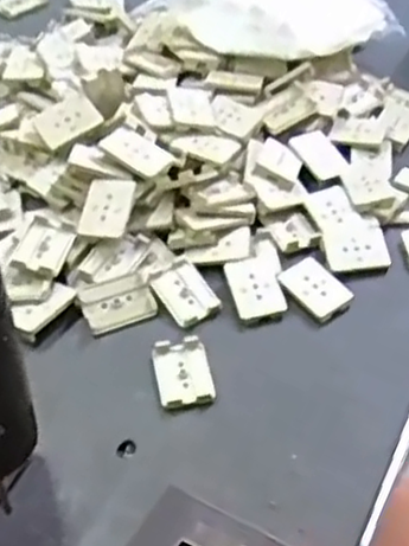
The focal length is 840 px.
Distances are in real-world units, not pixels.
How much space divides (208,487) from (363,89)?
12.31 inches

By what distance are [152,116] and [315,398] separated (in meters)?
0.206

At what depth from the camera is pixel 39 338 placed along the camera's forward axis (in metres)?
0.449

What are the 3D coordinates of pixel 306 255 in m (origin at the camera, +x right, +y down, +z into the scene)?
(0.059, -0.010, 0.480)

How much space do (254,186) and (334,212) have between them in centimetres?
5.1

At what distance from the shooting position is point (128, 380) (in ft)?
1.422

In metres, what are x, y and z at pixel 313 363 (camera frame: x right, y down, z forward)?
(0.058, 0.048, 0.442)

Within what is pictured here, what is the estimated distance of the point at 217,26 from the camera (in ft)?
1.891

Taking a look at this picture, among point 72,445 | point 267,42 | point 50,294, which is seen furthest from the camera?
point 267,42

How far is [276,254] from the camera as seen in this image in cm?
48.0

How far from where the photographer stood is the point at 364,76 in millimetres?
599

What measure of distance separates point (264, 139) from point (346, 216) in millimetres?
83

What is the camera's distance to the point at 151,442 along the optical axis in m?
0.410

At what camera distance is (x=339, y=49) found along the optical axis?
1.937 ft

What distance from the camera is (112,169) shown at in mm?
492

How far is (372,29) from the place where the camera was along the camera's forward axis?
0.590 m

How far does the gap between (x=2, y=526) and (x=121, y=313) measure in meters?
0.126

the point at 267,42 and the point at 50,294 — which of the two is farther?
the point at 267,42

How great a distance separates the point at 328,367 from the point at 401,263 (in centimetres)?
8.6

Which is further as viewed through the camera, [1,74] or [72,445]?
[1,74]

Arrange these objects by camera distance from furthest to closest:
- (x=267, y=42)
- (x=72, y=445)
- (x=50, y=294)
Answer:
(x=267, y=42)
(x=50, y=294)
(x=72, y=445)

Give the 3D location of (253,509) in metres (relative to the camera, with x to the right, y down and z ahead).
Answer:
(0.023, 0.109, 0.383)
